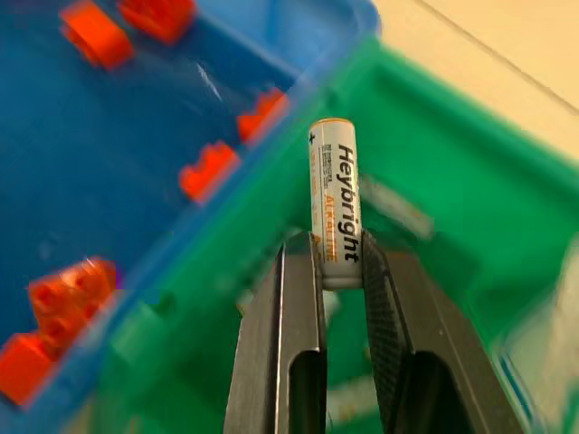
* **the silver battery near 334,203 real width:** 14 mm
